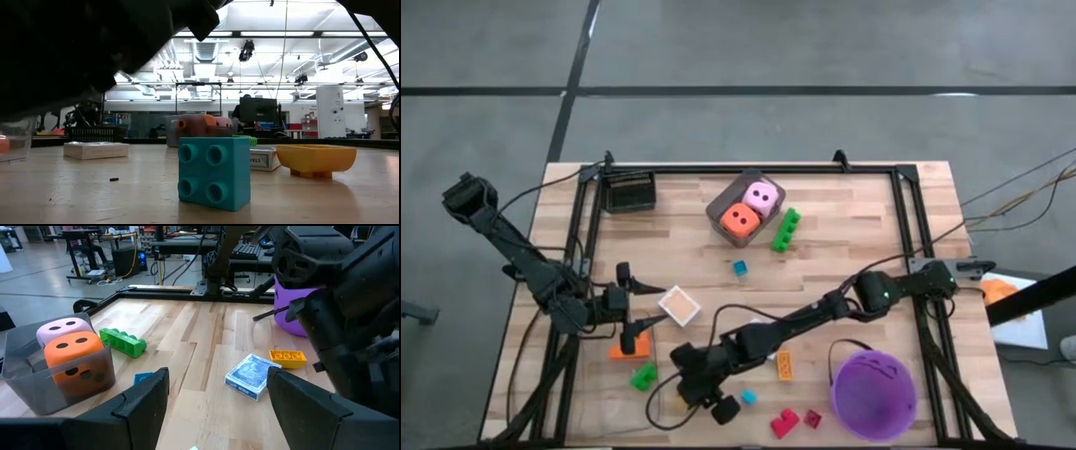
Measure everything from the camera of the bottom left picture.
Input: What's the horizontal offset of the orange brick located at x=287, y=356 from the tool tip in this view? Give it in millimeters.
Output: 155 mm right
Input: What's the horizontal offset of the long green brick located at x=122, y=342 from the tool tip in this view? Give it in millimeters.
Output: 182 mm left
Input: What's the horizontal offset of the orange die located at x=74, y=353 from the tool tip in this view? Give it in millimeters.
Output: 201 mm left
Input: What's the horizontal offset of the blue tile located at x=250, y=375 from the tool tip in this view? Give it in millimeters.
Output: 74 mm right
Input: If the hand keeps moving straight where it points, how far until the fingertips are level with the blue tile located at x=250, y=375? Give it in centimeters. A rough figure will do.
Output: 21 cm
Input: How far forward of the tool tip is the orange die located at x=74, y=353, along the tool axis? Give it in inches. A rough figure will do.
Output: 7 in
